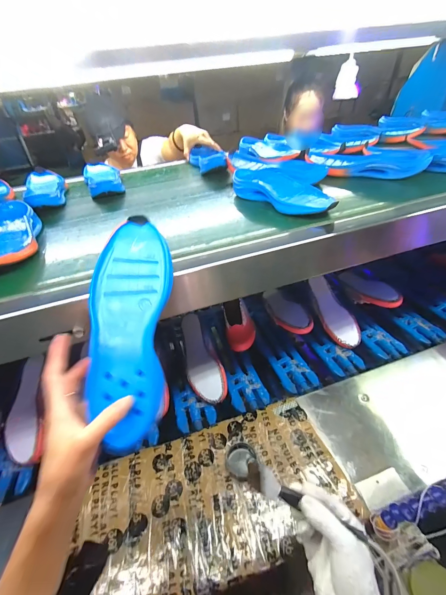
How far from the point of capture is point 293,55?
0.92 metres

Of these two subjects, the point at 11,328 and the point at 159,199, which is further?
the point at 11,328

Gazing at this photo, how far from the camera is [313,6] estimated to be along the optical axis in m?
0.95

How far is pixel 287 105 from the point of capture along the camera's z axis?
1.21 meters

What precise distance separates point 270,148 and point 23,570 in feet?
3.33

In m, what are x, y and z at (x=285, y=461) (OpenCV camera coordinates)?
(0.123, 0.320, 0.529)

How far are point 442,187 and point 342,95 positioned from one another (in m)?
0.80

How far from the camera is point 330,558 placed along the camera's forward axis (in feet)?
1.08

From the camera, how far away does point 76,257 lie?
518 millimetres

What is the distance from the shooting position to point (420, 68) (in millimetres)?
1221

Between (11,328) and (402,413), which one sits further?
(402,413)

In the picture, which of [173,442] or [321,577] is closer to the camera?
[321,577]

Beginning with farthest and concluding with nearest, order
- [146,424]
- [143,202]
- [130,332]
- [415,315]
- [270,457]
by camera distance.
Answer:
1. [415,315]
2. [143,202]
3. [270,457]
4. [130,332]
5. [146,424]

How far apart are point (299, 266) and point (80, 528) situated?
2.640 feet

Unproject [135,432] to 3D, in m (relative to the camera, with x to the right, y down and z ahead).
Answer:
(-0.096, 0.148, 0.298)

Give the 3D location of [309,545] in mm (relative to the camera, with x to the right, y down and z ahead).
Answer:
(116, 330, 362)

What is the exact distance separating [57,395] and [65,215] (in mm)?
514

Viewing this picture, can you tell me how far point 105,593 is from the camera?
416 millimetres

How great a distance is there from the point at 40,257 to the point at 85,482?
38.8 cm

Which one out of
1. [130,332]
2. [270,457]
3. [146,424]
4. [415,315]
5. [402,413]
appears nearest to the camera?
[146,424]

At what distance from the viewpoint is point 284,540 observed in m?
0.44

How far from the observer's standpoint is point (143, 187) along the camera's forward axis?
2.485ft

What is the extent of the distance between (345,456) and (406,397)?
57.9 cm
